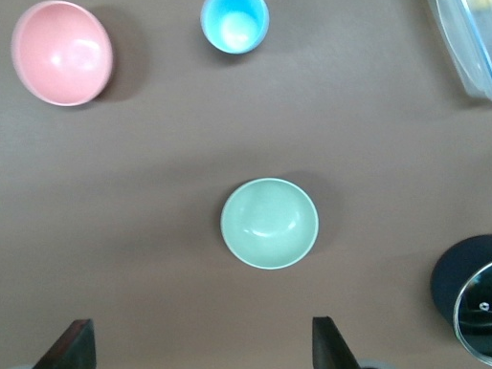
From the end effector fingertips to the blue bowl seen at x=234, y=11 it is 448 millimetres.
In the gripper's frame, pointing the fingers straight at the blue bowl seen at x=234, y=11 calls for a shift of 21 millimetres to the right and 257 millimetres up.
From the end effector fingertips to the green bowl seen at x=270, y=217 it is 412 millimetres.
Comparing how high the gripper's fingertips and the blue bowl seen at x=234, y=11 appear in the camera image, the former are lower.
